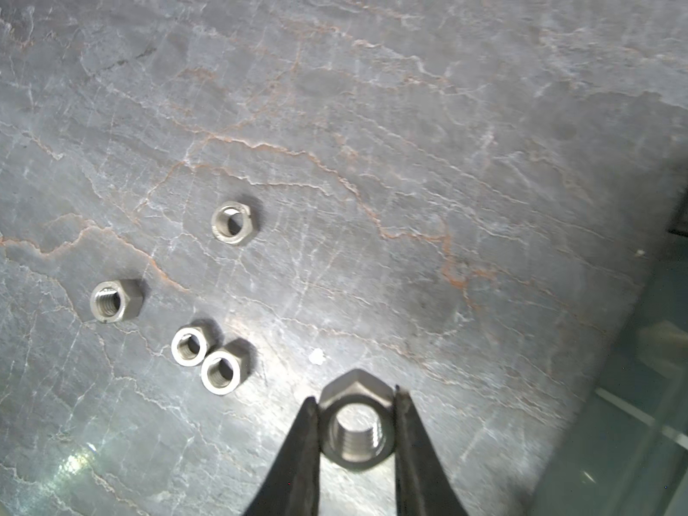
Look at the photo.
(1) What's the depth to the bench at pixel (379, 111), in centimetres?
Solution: Approx. 17.7 centimetres.
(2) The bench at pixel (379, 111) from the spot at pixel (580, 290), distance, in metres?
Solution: Approx. 0.153 metres.
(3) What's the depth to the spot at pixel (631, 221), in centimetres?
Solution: Approx. 16.0 centimetres.
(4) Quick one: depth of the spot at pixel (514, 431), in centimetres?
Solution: Approx. 16.5 centimetres.
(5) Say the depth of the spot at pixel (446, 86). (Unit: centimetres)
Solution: Approx. 17.2 centimetres.
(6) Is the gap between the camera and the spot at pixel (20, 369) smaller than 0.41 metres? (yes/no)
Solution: Yes.
